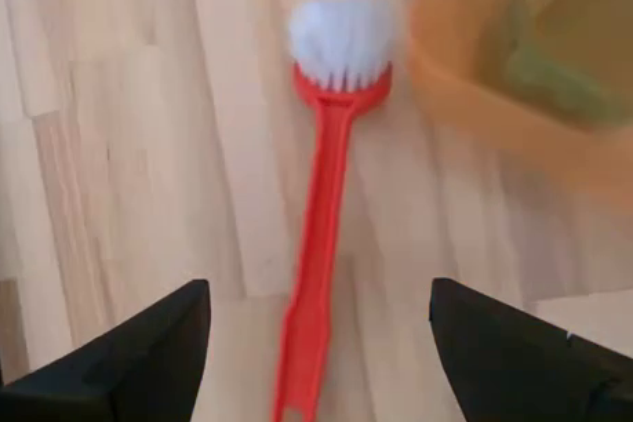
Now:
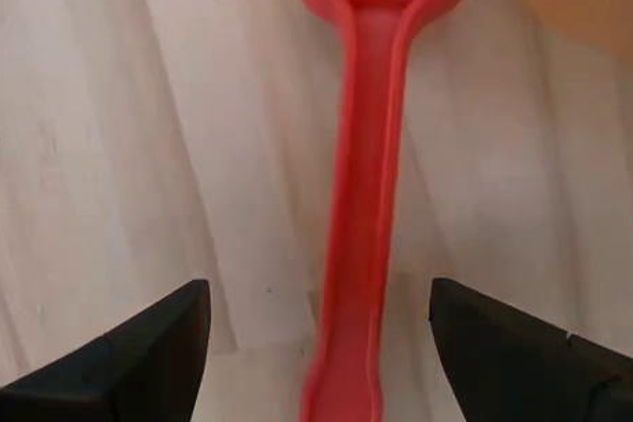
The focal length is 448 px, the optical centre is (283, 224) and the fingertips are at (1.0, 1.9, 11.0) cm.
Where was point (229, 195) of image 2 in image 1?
[249, 200]
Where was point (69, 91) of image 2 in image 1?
[158, 134]
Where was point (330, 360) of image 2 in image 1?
[300, 301]
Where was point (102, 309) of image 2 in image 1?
[164, 265]
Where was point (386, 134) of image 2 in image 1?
[336, 172]
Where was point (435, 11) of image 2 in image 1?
[364, 109]
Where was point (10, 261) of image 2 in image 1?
[108, 232]
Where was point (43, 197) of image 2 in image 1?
[134, 195]
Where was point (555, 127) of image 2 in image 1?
[440, 180]
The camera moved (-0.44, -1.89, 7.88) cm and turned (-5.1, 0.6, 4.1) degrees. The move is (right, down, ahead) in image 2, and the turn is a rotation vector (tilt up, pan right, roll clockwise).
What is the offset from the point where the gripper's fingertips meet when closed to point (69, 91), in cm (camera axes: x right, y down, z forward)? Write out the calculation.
In image 1: (158, 134)
Lens distortion: small
With the camera's turn undone = (158, 134) rotated by (5.1, -0.6, -4.1) degrees = (142, 101)
Parallax in x = 142 − 69 = 73 px
Pixels from centre = 142 − 283 = -141 px
Depth = (focal length × move right − pixels from centre × move ahead) ÷ parallax = (448 × (-0.44) − (-141) × 7.88) ÷ 73 = (-197.12 − (-1111.08)) ÷ 73 = 913.96 ÷ 73 = 12.5 cm
Right of the camera = (x − centre x) × depth ÷ focal length = (69 − 283) × 12.5 ÷ 448 = -6.0 cm
Down from the camera = (y − centre y) × depth ÷ focal length = (91 − 224) × 12.5 ÷ 448 = -3.7 cm
Offset = (right, down, depth) − fingertips = (-6.0, -3.7, 12.5) − (1.0, 1.9, 11.0) = (-7.0, -5.6, 1.5) cm
Would the fingertips close on that exact spot? no
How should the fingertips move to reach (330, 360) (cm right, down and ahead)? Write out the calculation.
In image 1: (300, 301)
Lens distortion: small
With the camera's turn undone = (300, 301) rotated by (5.1, -0.6, -4.1) degrees = (299, 259)
Parallax in y = 259 − 360 = -101 px
Pixels from centre = 259 − 224 = 35 px
Depth = (focal length × move down − pixels from centre × move ahead) ÷ parallax = (448 × (-1.89) − 35 × 7.88) ÷ (-101) = (-846.72 − 275.8) ÷ (-101) = -1122.52 ÷ (-101) = 11.1 cm
Right of the camera = (x − centre x) × depth ÷ focal length = (330 − 283) × 11.1 ÷ 448 = 1.2 cm
Down from the camera = (y − centre y) × depth ÷ focal length = (360 − 224) × 11.1 ÷ 448 = 3.4 cm
Offset = (right, down, depth) − fingertips = (1.2, 3.4, 11.1) − (1.0, 1.9, 11.0) = (0.2, 1.5, 0.1) cm
Would the fingertips close on that exact spot? maybe
